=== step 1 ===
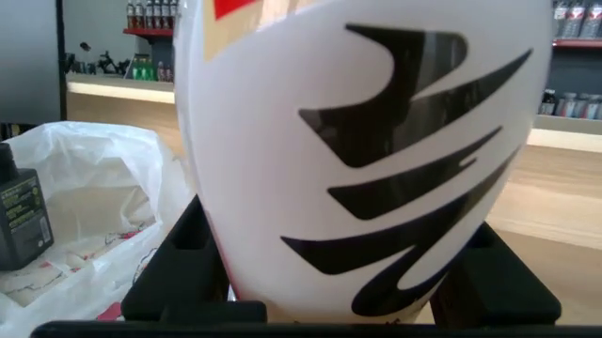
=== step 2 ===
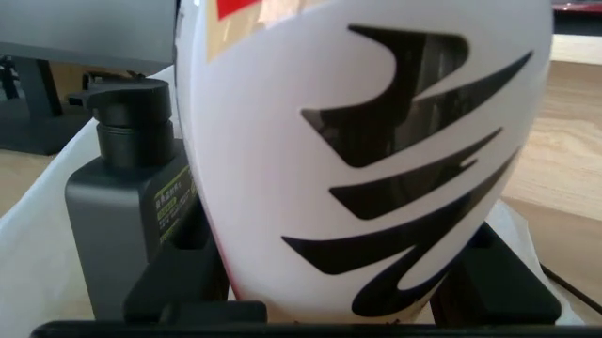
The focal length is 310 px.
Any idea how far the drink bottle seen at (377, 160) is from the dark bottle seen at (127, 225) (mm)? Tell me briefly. ~120 millimetres
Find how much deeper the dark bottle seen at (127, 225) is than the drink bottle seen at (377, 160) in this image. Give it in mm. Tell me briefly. Around 79 millimetres, I think.
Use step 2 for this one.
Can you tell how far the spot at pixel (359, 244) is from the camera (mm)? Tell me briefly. 62 millimetres, roughly.
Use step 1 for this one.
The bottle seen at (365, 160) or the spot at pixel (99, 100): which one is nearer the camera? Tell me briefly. The bottle seen at (365, 160), it seems.
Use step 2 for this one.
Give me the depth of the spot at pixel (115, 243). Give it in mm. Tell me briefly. 136 millimetres or so.
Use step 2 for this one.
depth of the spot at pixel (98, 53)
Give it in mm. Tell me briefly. It's roughly 393 millimetres from the lens.
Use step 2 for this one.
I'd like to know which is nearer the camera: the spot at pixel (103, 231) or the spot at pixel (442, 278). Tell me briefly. It's the spot at pixel (442, 278).
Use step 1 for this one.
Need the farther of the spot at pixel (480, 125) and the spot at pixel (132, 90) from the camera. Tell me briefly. The spot at pixel (132, 90) is farther.
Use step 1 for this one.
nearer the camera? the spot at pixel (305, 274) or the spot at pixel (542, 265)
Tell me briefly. It looks like the spot at pixel (305, 274) is nearer.
